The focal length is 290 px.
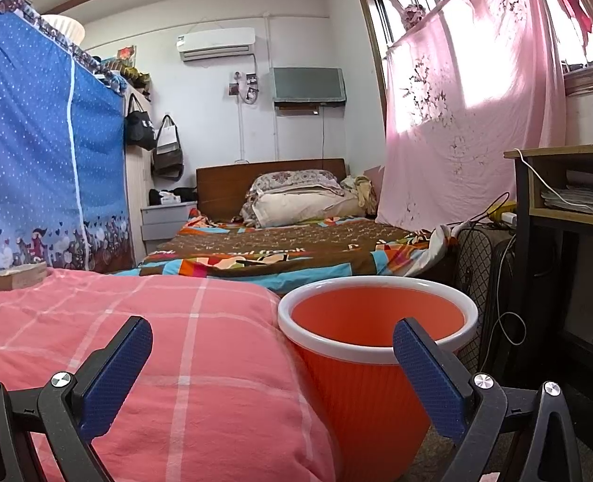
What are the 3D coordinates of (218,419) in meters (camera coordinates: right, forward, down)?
(-0.052, 0.170, 0.127)

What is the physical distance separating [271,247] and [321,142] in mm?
1784

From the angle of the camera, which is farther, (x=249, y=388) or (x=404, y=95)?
(x=404, y=95)

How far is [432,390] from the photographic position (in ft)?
0.255

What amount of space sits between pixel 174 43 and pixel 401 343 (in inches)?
133.25

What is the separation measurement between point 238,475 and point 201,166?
277.9 centimetres

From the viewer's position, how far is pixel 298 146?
273.6cm

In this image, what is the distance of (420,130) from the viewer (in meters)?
1.468

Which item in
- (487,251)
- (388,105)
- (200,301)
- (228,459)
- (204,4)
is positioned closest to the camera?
(228,459)

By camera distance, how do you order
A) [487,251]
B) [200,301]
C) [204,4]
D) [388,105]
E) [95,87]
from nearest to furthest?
[200,301] → [487,251] → [95,87] → [388,105] → [204,4]

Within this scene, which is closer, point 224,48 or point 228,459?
point 228,459

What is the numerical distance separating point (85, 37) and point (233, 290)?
3.931m

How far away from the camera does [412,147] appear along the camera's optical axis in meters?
1.560

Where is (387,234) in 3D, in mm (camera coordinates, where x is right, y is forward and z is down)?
(457, 1397, -30)

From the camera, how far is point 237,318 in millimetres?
304

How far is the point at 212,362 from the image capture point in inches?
8.97

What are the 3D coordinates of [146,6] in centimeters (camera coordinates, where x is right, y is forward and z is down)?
(-168.5, 221.0, -278.6)

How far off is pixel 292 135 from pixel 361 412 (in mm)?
2727

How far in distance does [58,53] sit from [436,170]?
2.042 meters

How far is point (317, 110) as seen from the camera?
2700 millimetres

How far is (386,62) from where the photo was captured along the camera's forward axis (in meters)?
1.712

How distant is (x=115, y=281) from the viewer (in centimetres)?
41.9

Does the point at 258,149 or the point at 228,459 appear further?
the point at 258,149
